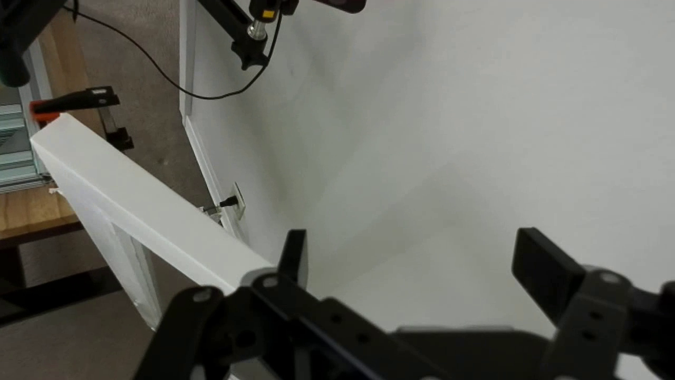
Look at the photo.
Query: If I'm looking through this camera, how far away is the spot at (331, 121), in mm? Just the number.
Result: 569
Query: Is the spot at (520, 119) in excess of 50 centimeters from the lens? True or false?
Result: False.
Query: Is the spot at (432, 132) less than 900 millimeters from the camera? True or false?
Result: True.
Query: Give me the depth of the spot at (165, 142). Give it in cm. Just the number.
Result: 142.4
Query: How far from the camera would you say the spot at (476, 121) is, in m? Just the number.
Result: 0.350
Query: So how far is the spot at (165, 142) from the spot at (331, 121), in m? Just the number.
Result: 1.065
